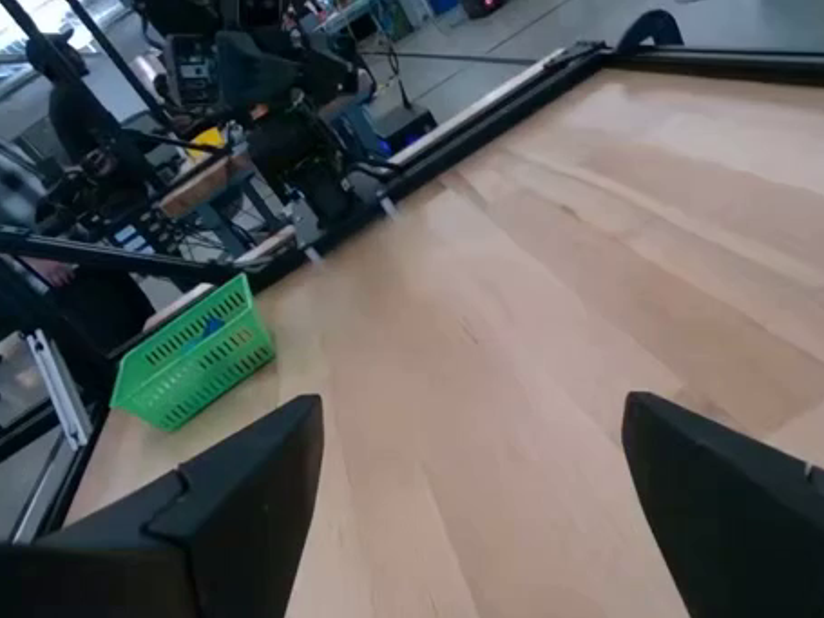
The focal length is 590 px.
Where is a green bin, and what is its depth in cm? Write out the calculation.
Position in the image: (207, 348)
Edge pixels: (126, 410), (257, 313)
Span in the image = √((257 − 126)² + (410 − 313)²) = 163 px
True span ≈ 14.3 cm
Depth = focal length × true span ÷ span in the image = 590 × 14.3 ÷ 163 = 51.8 cm
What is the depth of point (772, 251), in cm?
32.7
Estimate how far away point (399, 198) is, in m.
0.707
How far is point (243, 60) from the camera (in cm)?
48.8
